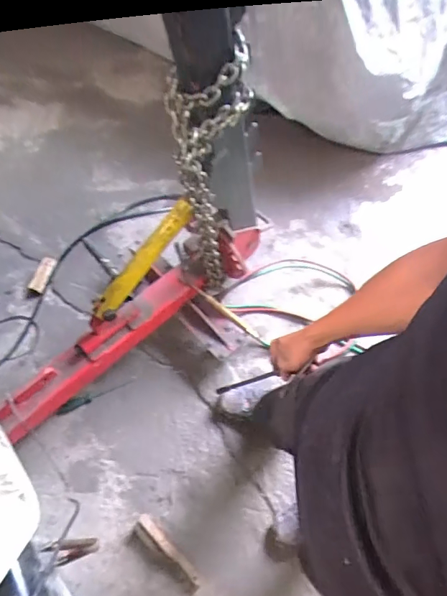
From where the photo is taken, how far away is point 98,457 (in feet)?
4.382

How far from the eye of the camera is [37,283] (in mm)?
1606

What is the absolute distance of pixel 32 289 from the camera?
5.266 feet

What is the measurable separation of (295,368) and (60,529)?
3.322ft

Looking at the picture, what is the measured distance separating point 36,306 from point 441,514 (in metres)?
1.571

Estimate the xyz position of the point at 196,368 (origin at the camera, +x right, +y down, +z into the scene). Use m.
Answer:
(-0.092, 0.239, 1.458)

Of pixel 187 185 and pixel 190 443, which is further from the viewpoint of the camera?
pixel 190 443

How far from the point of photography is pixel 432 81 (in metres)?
1.802

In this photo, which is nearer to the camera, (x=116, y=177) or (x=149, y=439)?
(x=149, y=439)

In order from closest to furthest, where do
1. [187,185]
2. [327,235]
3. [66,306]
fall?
[187,185] → [66,306] → [327,235]

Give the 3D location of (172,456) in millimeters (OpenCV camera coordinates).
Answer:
(-162, 499, 1345)

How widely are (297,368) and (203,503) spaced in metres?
0.786

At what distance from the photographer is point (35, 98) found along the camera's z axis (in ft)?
7.894

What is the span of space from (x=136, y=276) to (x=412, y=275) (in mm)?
863

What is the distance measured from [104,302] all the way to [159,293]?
203 mm

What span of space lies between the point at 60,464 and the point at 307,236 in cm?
125.8

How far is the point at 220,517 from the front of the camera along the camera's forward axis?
4.120 ft

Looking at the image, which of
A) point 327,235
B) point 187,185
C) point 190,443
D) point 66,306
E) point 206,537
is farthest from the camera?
point 327,235

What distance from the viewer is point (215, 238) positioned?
127.6 cm

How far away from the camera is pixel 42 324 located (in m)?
1.576

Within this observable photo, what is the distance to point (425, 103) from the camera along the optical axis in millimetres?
1891

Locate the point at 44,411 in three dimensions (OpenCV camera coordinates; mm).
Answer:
(-515, 329, 1232)

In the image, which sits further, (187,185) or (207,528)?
(207,528)
